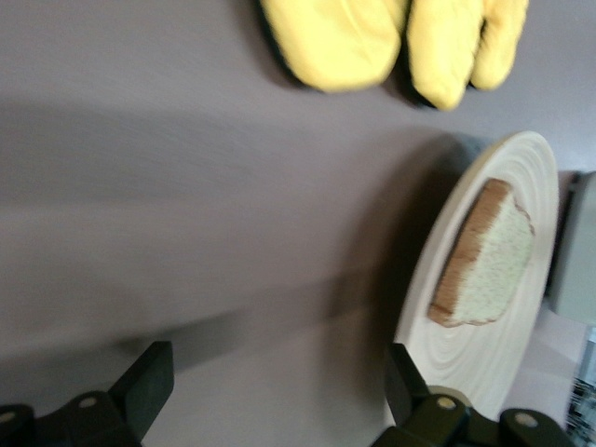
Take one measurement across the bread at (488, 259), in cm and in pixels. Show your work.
Real size ≈ 9.2 cm
Endpoints: (459, 324), (515, 200)
Size in pixels = √((515 − 459)² + (324 − 200)²) = 136 px
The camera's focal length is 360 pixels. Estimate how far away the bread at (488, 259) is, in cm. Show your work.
Distance = focal length × real size / size in pixels = 360 × 9.2 / 136 = 24.4 cm
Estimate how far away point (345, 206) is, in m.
0.21
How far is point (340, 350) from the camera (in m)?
0.24
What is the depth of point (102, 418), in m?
0.10
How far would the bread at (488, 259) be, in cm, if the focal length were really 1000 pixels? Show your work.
Distance = focal length × real size / size in pixels = 1000 × 9.2 / 136 = 67.6 cm
